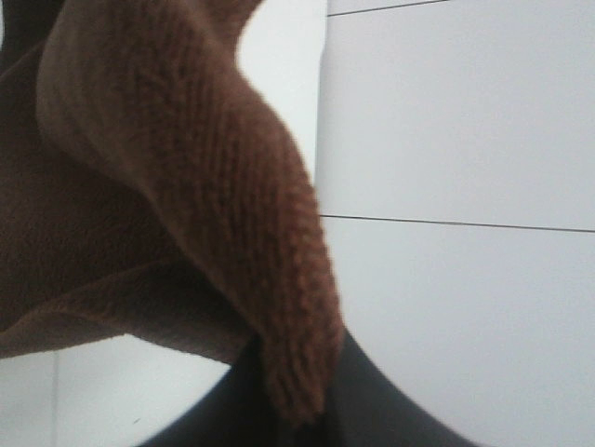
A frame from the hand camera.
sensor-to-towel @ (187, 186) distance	3.6 inches
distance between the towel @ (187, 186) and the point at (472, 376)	28.6 inches
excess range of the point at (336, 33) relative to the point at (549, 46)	5.8 inches
